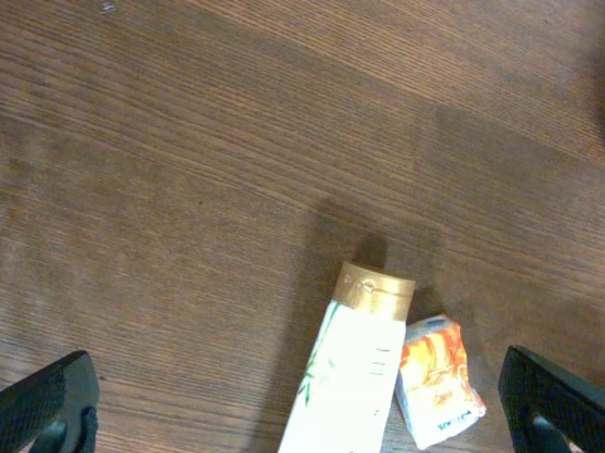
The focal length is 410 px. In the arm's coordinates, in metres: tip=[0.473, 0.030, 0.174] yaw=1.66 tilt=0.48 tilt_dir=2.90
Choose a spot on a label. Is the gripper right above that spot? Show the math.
Label: pixel (340, 410)
Spot straight below the gripper: (255, 275)
Gap right in the picture ≈ 0.048 m
Gap up in the picture ≈ -0.077 m
Picture right, in the arm's axes = (cos(yaw), sin(yaw)) = (cos(1.66), sin(1.66)) = (-0.089, 0.996)
Picture up, in the arm's axes = (-sin(yaw), cos(yaw)) = (-0.996, -0.089)
Move = gap right × picture right + gap up × picture up = 0.048 × (-0.089, 0.996) + (-0.077) × (-0.996, -0.089) = (0.072, 0.055) m
New position = tip + move = (0.473, 0.030) + (0.072, 0.055) = (0.545, 0.085) m
Length of the move = √(0.072² + 0.055²) = 0.091 m
Lined up (within 0.02 m)? 0.091 ≥ 0.02, so no
